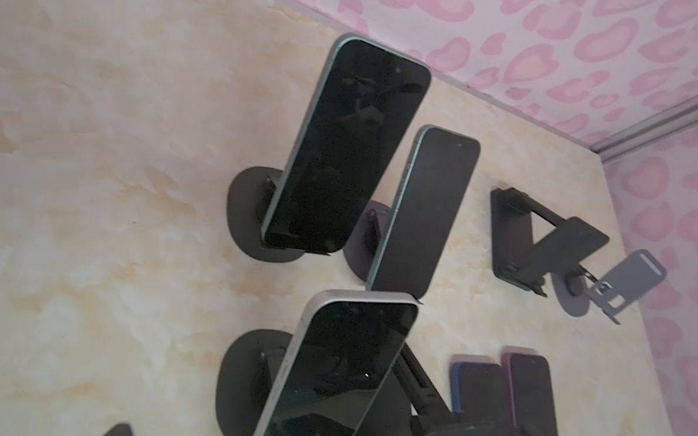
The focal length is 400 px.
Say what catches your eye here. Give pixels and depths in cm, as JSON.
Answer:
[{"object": "phone", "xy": [338, 388], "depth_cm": 22.8}]

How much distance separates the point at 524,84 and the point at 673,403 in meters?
0.525

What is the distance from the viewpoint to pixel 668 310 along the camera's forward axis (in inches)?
27.00

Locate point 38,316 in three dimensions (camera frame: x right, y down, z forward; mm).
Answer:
(-196, 58, 233)

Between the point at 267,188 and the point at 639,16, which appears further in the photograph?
the point at 639,16

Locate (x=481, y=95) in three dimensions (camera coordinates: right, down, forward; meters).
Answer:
(0.203, -0.178, 0.633)

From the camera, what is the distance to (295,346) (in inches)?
7.78

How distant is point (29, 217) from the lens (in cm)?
24.6

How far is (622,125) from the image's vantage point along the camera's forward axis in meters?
0.735

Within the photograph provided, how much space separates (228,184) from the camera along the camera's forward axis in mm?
333

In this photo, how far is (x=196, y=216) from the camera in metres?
0.309

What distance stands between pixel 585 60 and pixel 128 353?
657 millimetres

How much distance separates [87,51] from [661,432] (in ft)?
2.679

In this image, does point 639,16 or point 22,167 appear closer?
point 22,167

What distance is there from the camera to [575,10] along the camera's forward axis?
0.514 m

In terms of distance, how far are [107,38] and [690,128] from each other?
0.851 metres

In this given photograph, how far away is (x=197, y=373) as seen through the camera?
276 millimetres

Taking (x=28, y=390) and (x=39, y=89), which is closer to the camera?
(x=28, y=390)
